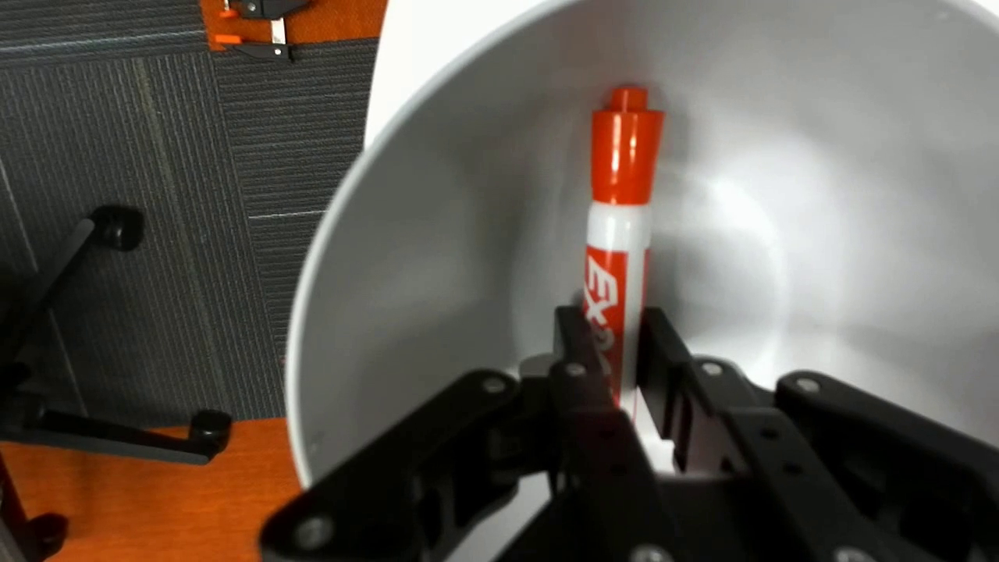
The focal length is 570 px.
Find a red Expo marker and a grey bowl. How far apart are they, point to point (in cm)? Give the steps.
Red Expo marker: pixel (620, 230), depth ≈ 14.6 cm
Grey bowl: pixel (413, 274), depth ≈ 13.4 cm
Gap across the image ≈ 5.2 cm
Depth gap = 14.6 - 13.4 = 1.2 cm
Distance = sqrt(gap across the image^2 + depth gap^2) = sqrt(5.2^2 + 1.2^2) = 5.3 cm
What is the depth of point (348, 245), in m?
0.11
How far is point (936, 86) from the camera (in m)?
0.11
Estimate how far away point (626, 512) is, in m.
0.08
